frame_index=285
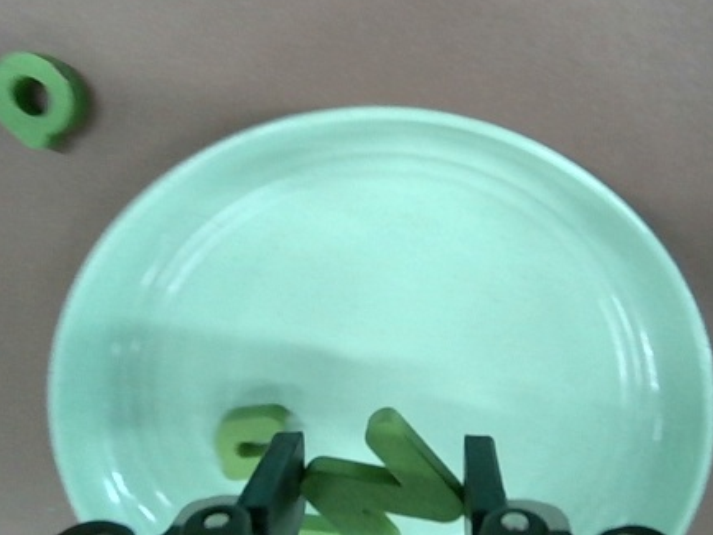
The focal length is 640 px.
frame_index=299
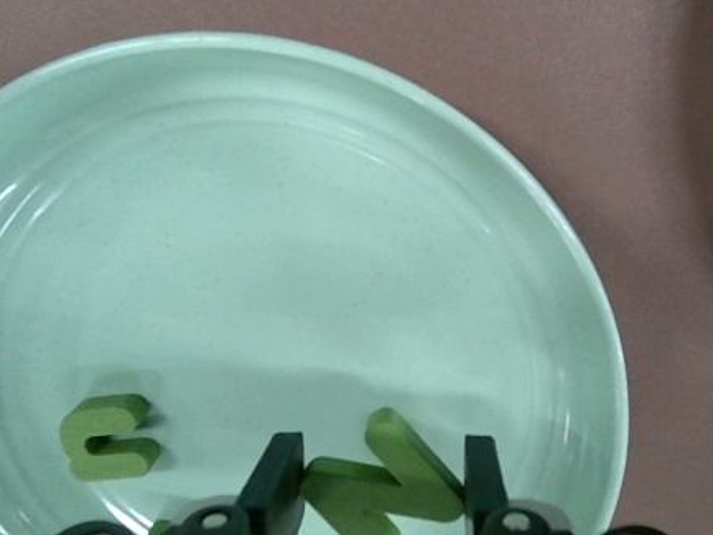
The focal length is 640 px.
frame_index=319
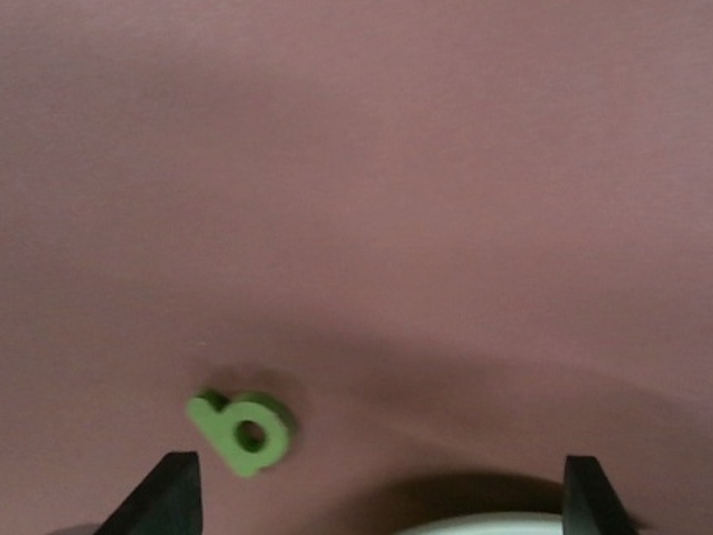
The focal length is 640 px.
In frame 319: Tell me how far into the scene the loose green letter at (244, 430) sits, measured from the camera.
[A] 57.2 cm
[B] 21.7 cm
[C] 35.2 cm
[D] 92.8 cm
B
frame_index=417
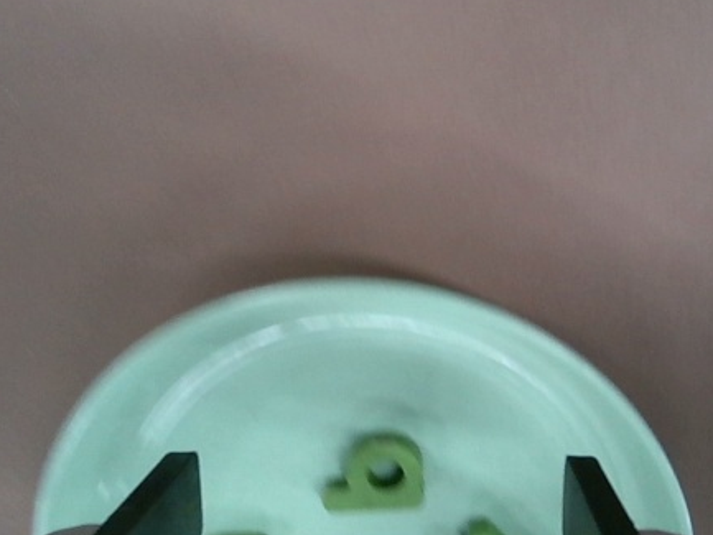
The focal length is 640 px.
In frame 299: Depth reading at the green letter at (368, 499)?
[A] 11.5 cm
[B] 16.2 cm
B
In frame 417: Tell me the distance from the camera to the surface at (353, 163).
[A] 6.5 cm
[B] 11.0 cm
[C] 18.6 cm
C
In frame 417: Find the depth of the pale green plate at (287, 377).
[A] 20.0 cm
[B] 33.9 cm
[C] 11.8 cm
A
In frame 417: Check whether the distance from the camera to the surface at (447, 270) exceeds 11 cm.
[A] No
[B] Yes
B
